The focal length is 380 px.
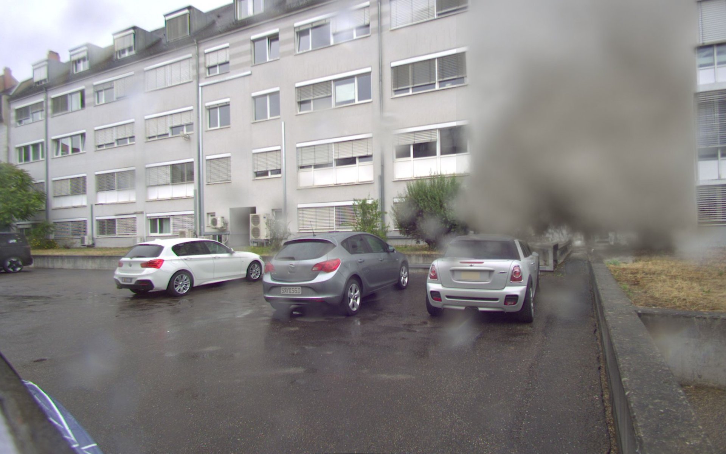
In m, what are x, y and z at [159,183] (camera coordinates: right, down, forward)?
(-12.54, -2.60, 23.83)

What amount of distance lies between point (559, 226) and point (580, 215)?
0.83 metres

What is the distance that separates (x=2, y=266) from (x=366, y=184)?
17.0 metres

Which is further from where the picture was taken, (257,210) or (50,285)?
(257,210)

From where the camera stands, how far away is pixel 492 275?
5.77 meters

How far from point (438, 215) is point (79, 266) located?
17276 mm

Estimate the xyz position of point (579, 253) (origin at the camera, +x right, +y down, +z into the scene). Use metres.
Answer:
(5.65, 0.68, 9.59)

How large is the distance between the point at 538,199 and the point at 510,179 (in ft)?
4.23

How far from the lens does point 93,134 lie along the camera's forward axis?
26.5m

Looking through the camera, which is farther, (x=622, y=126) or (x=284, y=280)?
(x=622, y=126)

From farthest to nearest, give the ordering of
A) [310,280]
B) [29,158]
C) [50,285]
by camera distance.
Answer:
[29,158] > [50,285] > [310,280]

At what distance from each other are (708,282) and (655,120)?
35.7ft

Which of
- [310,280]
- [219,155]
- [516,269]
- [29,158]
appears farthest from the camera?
[29,158]

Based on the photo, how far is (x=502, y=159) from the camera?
1531 centimetres

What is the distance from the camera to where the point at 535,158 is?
14.8 metres

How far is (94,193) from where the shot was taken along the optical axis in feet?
86.8

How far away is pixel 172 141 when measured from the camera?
2329cm

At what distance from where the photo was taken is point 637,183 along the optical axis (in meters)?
13.5

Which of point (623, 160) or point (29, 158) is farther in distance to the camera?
point (29, 158)

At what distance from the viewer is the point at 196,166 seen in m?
22.4

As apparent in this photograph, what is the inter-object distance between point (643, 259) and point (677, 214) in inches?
261

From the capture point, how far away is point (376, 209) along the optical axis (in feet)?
51.5

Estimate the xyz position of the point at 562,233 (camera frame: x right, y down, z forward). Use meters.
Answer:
(7.83, 0.29, 14.42)
